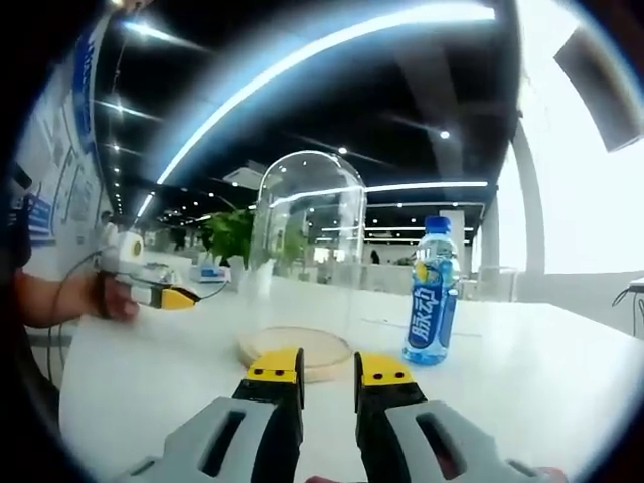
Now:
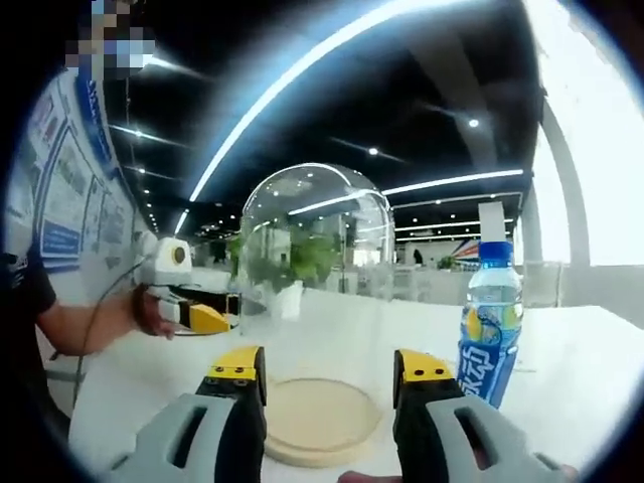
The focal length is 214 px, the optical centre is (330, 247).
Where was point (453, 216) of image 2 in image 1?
[413, 221]
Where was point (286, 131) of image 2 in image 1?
[262, 122]
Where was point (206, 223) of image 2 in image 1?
[170, 209]
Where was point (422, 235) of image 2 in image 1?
[381, 237]
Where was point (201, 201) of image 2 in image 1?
[168, 185]
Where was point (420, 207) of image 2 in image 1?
[381, 209]
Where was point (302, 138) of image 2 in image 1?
[276, 131]
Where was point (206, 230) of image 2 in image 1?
[169, 216]
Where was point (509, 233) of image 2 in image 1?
[468, 242]
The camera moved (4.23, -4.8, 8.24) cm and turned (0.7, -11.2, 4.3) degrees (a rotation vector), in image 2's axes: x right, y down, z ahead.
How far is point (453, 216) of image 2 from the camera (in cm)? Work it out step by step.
Same point in image 1: (413, 221)
Lens distortion: too large to triangulate
Estimated depth ≈ 472.4 cm
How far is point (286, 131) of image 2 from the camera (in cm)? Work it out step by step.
Same point in image 1: (262, 122)
Lens distortion: too large to triangulate
Estimated depth ≈ 277.0 cm
